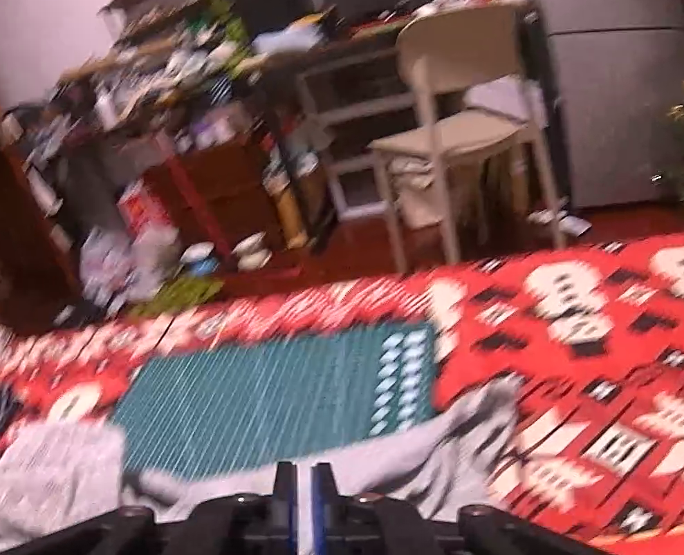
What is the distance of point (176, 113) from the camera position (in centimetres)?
190.6

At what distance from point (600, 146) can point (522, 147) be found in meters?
0.282

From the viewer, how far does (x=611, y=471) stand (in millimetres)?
250

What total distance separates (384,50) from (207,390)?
5.555 feet

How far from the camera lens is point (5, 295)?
2.754 metres

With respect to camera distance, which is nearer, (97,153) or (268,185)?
(268,185)

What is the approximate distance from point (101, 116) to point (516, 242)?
5.605ft

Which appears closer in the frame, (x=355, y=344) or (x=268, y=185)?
(x=355, y=344)

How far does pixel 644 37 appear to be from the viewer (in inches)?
50.61

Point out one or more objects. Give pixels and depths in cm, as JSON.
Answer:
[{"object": "mat", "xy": [249, 408], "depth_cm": 39.8}]

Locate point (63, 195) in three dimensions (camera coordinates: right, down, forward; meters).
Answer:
(-1.268, -0.414, 2.108)

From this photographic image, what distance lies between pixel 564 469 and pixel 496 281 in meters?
0.231

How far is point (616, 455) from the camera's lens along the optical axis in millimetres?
258

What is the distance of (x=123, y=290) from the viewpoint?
2145 mm

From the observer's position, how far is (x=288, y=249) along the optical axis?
202.9cm

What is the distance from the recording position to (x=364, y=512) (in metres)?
0.090

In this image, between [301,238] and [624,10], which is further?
[301,238]

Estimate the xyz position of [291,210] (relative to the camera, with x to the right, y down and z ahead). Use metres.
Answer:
(-0.192, -0.260, 1.967)
